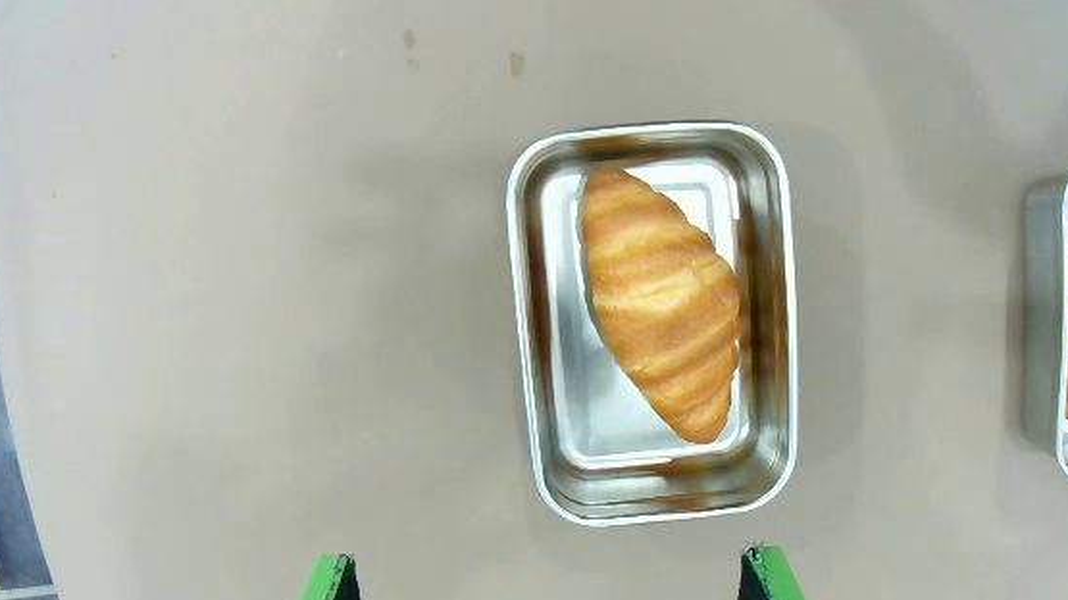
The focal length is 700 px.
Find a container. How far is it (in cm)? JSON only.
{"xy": [610, 464], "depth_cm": 38.5}
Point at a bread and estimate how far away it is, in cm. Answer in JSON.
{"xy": [666, 299], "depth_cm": 31.4}
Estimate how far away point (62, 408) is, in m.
0.40
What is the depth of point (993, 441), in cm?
37.0
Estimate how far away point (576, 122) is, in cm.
34.3
